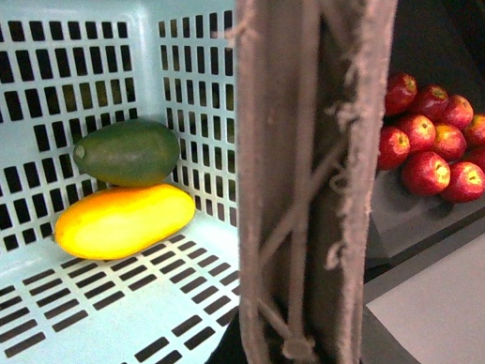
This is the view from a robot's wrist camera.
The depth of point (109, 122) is 33.5cm.
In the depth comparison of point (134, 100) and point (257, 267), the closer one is point (257, 267).
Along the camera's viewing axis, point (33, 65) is 28.3cm out.
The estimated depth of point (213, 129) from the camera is 30.7cm.
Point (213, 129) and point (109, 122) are 9.9cm apart.
